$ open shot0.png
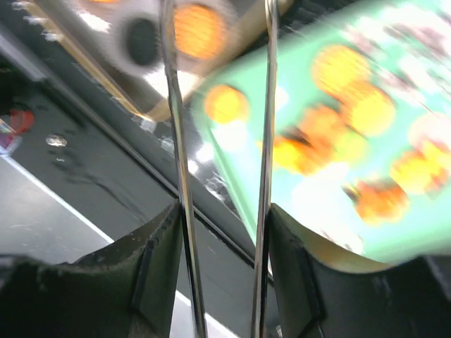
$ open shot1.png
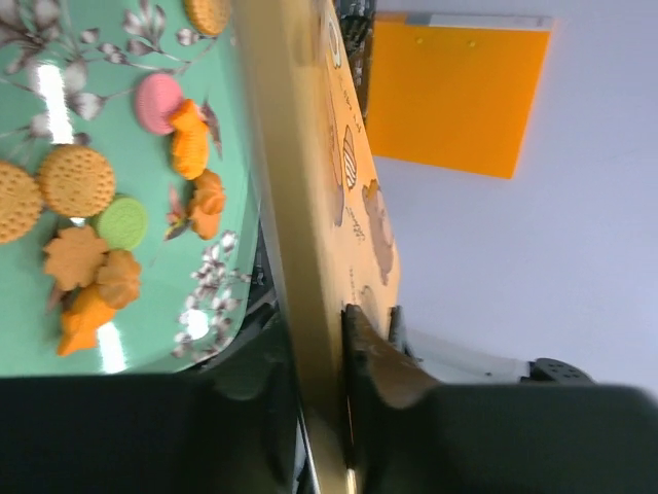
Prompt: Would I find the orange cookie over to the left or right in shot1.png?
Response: left

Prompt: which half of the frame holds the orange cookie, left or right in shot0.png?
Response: right

